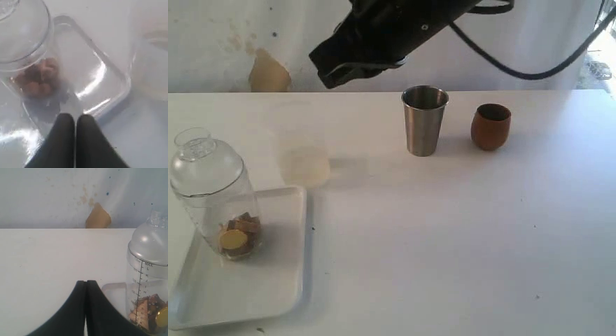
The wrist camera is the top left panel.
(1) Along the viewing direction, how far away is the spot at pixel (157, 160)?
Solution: Looks like 395 mm.
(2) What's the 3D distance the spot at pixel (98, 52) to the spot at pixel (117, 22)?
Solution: Roughly 60 mm in a straight line.
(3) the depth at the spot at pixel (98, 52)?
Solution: Depth: 458 mm.
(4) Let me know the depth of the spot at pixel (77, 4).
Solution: Roughly 498 mm from the viewpoint.
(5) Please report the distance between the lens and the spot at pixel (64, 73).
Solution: Around 452 mm.
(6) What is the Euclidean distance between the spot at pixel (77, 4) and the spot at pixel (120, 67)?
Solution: Looks like 136 mm.
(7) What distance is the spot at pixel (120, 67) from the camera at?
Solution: Roughly 443 mm from the viewpoint.
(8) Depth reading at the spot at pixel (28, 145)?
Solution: About 415 mm.
